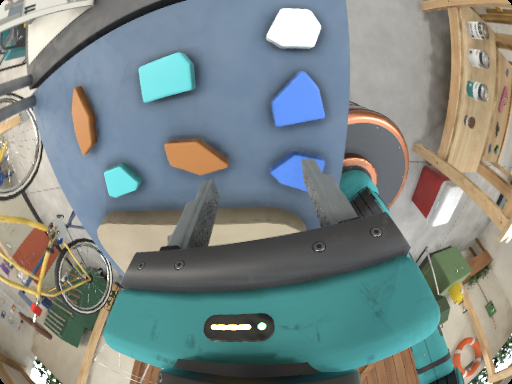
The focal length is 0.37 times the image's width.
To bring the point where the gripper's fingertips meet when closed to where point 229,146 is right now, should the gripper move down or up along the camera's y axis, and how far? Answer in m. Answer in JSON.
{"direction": "up", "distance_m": 0.040}

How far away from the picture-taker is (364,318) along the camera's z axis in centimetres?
3.3

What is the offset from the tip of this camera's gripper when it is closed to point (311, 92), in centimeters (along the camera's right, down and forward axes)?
(5.0, -8.4, 0.6)

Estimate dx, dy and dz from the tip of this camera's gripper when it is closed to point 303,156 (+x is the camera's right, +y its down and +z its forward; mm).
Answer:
(48, -28, 44)

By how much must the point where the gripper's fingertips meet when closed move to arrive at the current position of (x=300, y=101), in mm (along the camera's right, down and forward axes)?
(40, -76, 11)

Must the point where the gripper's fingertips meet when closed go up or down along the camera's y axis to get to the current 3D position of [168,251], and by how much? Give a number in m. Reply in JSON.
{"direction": "down", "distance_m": 0.035}

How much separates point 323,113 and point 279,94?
0.154ft

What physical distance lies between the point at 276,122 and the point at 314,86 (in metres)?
0.052

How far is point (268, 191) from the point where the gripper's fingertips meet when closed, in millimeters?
87

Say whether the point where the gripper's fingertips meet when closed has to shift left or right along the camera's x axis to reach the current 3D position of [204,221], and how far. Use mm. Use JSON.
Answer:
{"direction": "left", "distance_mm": 36}

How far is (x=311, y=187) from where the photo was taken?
0.390 feet

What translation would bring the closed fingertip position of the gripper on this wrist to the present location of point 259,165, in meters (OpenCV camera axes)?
(0.002, -0.021, 0.066)

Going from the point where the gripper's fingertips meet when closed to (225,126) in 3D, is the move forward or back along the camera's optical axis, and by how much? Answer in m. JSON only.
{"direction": "forward", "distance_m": 0.040}

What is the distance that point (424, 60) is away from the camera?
67.3 centimetres

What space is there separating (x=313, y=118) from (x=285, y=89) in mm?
40

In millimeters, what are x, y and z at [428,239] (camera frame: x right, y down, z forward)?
(2115, 582, 1614)

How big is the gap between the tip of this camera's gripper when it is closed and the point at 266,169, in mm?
71

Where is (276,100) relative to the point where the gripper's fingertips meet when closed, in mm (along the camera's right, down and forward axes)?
(17, -76, 12)

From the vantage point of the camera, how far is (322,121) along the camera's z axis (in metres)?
0.187

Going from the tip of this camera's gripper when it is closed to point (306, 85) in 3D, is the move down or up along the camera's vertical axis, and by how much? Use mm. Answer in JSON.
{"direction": "up", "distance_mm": 89}
